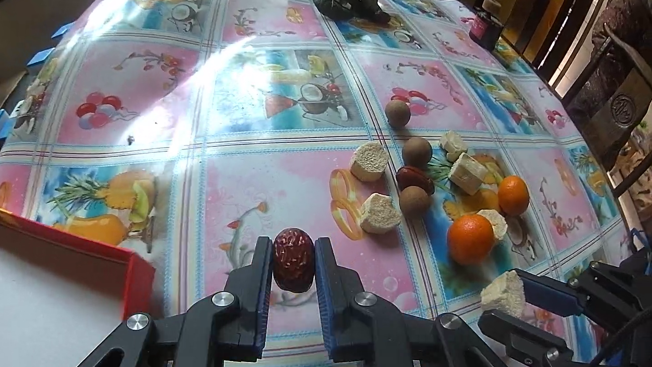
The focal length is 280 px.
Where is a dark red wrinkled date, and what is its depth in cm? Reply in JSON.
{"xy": [293, 272], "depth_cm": 11.0}
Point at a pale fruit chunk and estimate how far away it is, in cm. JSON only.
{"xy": [379, 216], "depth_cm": 16.7}
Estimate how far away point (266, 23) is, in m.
0.316
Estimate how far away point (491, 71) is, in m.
0.329
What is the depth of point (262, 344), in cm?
7.1
